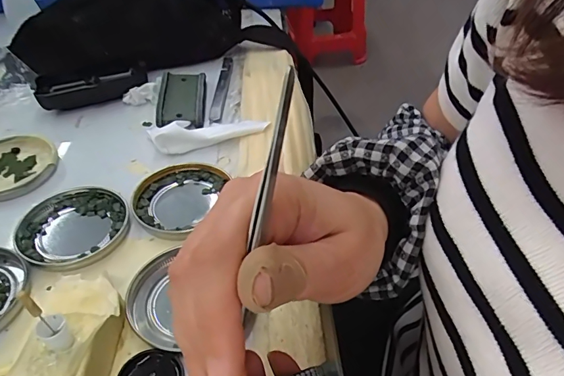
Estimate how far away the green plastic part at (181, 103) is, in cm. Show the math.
Edge pixels: (190, 74), (190, 127)
True span ≈ 5.4 cm
Span in the image = 127 − 74 = 53 px
Focal length ≈ 420 px
Distance = focal length × true span / span in the image = 420 × 5.4 / 53 = 42.8 cm
